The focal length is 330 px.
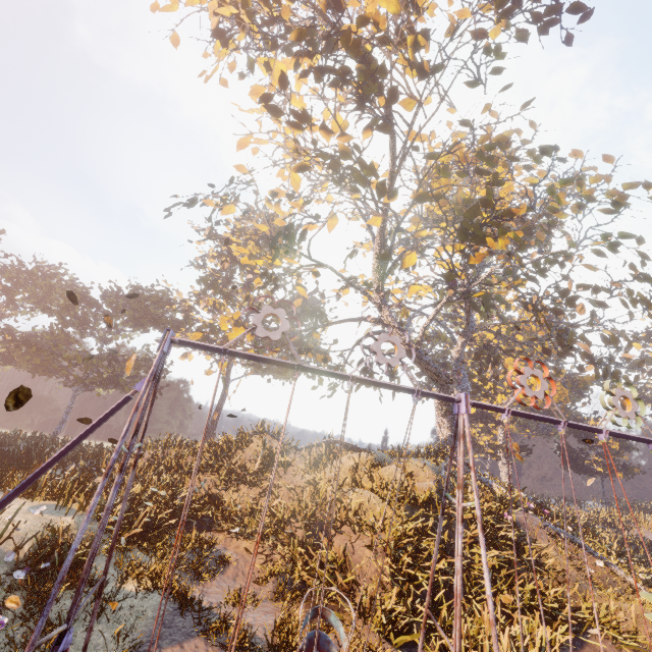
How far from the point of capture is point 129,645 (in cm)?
703

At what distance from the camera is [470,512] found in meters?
12.8

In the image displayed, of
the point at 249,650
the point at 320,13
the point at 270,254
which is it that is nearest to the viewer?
the point at 249,650

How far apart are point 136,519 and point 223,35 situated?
1958cm

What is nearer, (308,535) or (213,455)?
(308,535)

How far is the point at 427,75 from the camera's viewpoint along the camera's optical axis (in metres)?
14.2

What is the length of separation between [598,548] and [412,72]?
887 inches

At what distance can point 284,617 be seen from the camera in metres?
9.77

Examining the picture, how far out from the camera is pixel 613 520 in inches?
1323

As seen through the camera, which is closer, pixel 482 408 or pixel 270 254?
pixel 482 408

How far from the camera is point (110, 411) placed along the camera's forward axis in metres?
5.39

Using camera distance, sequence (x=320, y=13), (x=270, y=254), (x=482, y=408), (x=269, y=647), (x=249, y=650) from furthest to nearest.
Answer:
(x=270, y=254)
(x=320, y=13)
(x=269, y=647)
(x=249, y=650)
(x=482, y=408)

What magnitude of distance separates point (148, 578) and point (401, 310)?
24832mm

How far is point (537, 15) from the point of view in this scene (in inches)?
472

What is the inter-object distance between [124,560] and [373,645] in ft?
26.2

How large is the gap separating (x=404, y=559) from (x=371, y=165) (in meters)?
16.9

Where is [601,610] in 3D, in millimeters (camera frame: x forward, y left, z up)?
(11031, -9325, -9635)

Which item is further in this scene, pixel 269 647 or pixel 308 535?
pixel 308 535

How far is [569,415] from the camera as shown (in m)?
48.8

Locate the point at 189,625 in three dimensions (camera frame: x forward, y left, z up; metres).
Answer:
(7.87, 3.28, -7.22)

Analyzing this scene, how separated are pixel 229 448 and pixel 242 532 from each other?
7132mm

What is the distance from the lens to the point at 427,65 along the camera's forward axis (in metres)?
12.9

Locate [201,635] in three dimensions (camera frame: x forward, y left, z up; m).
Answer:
(7.69, 2.94, -7.29)
